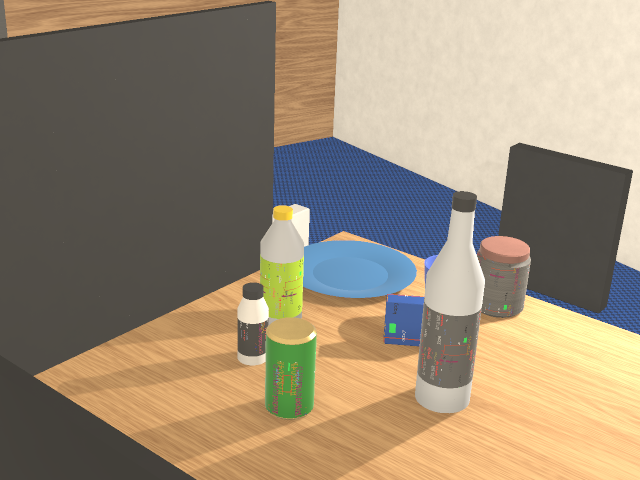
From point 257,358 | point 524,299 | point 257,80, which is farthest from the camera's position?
point 257,80

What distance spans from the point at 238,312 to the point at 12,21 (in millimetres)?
3281

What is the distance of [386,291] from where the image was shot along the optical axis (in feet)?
4.80

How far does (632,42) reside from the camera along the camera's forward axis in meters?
3.57

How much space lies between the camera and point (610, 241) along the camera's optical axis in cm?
327.6

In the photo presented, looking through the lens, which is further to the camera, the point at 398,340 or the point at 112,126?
the point at 112,126

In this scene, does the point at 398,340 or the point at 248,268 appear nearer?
the point at 398,340

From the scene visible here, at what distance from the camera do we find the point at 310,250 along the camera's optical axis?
1.60 metres

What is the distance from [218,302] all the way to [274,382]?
33.9 centimetres

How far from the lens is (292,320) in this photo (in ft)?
3.74

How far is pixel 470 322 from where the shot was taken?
44.09 inches

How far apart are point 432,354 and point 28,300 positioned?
0.69m

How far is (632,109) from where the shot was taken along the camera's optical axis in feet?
11.92

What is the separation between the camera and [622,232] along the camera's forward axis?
380.6 centimetres

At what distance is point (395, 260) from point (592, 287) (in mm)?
2029

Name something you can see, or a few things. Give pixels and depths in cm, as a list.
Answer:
- bottle [282,266]: 132.3 cm

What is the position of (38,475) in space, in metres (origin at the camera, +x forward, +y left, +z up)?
(0.875, 0.285, -0.238)

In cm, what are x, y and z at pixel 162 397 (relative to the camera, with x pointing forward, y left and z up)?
(118.0, 21.5, -21.5)
